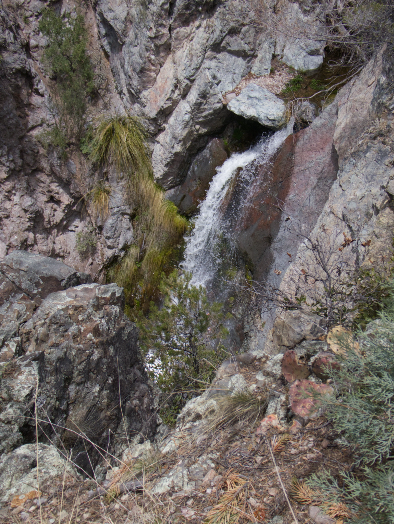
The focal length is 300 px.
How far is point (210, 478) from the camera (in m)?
1.513
